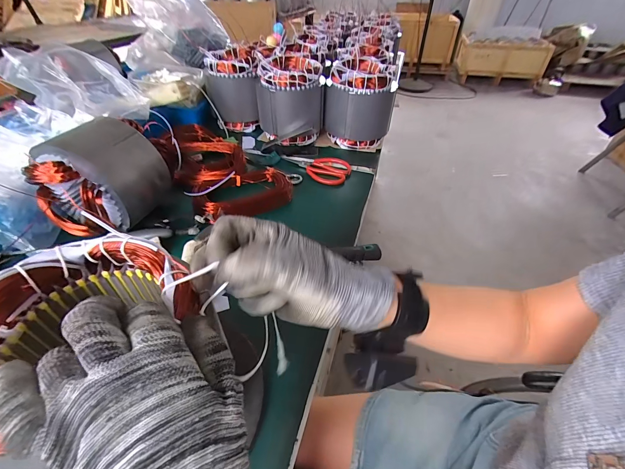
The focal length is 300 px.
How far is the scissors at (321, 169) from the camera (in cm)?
64.8
